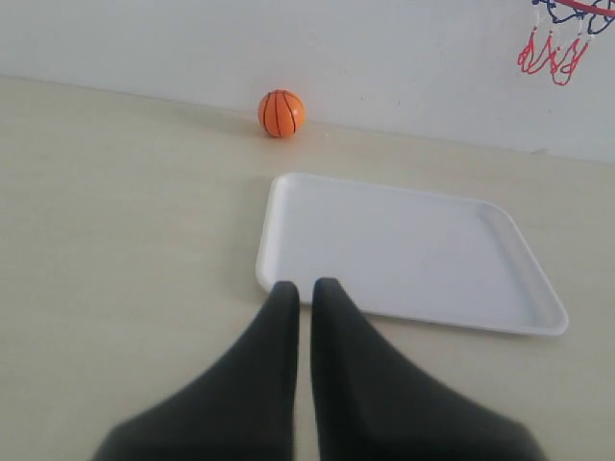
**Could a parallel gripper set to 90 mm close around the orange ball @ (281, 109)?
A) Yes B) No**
A

